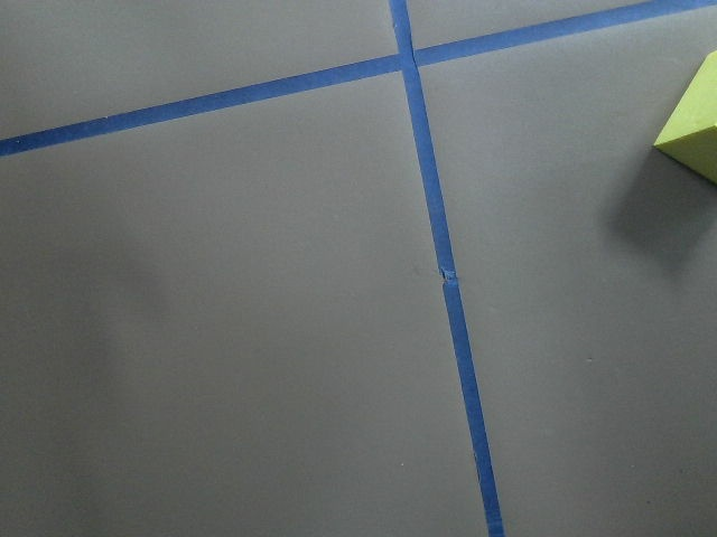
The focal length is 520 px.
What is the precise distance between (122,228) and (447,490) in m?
0.267

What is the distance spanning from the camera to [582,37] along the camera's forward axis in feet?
1.024

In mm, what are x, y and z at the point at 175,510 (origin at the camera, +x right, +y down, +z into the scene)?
(-121, 158, 343)

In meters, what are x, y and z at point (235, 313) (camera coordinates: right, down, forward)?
(-0.078, 0.027, 0.331)

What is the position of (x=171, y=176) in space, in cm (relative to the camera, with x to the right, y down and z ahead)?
(-11.6, -6.0, 32.5)

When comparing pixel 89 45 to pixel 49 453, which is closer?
pixel 89 45

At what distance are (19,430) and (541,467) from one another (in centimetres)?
34.1

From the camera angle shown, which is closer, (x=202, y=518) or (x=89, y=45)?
(x=89, y=45)

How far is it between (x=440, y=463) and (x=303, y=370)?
10.7 cm

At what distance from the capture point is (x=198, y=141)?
12.70 inches

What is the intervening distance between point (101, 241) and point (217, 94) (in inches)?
4.64

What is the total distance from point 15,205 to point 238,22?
18.1 cm

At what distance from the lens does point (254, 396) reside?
13.19 inches

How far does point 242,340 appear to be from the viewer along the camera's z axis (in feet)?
1.090

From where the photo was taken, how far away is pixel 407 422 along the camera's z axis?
0.334 meters

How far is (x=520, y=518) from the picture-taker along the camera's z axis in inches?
13.30

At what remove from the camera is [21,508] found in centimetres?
34.5

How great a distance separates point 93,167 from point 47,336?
11.3 centimetres

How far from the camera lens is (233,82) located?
31.9cm

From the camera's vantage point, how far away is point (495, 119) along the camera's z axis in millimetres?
317
